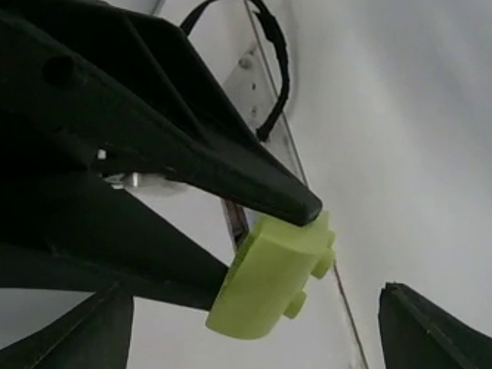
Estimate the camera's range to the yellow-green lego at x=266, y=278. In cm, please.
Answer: 15.7 cm.
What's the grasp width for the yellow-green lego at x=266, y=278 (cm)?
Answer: Something like 3.8 cm.
